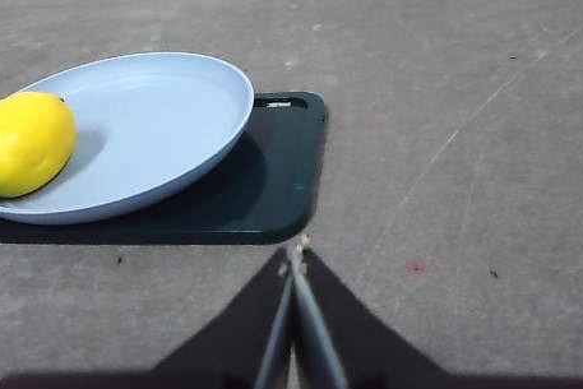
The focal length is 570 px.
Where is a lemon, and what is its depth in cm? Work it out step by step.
Pixel: (15, 146)
Opposite edges: (15, 93), (15, 195)
Size in the image = 195 - 93 = 102 px
Real size ≈ 6.5 cm
Distance = focal length · real size / size in the image = 570 · 6.5 / 102 = 36.3 cm
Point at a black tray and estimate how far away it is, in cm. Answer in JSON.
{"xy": [253, 198], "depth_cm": 34.3}
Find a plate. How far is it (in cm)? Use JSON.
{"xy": [160, 117], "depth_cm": 42.4}
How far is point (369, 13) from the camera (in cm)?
59.3
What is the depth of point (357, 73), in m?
0.481
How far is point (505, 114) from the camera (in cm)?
40.4
